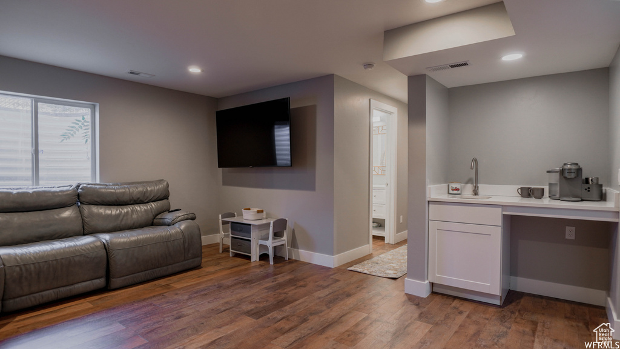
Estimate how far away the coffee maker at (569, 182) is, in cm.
276.4
